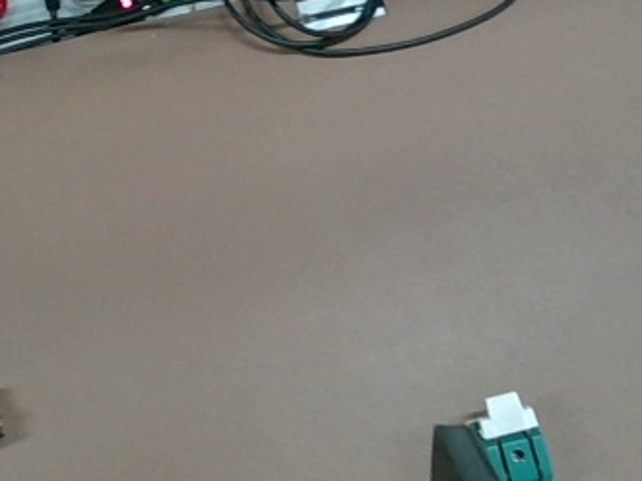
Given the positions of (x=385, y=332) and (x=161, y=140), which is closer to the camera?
(x=385, y=332)

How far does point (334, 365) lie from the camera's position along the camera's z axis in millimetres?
599

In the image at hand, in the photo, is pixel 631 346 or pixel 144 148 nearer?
pixel 631 346

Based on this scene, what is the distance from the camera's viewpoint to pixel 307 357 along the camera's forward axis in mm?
602

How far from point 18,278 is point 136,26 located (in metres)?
0.253

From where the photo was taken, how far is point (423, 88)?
0.659 meters

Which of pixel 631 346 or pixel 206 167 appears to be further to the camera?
pixel 206 167

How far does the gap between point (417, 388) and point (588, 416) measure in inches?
5.04

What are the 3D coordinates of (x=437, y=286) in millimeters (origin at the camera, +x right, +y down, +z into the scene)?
(92, 36, 615)

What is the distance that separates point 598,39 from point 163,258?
1.394ft

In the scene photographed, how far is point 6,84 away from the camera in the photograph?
0.667 meters

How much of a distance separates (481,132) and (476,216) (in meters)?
0.075

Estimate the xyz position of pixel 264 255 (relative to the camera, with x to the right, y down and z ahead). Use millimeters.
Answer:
(-47, 11, 623)

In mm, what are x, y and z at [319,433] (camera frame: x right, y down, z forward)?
(-2, 147, 586)

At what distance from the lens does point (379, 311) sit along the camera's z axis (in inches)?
24.02

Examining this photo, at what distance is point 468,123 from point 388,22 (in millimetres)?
119

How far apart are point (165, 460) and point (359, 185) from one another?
0.270 m

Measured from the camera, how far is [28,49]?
675 millimetres

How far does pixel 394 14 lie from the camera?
2.225 ft

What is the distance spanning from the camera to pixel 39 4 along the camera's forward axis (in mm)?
687

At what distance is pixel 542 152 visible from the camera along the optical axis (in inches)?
25.30
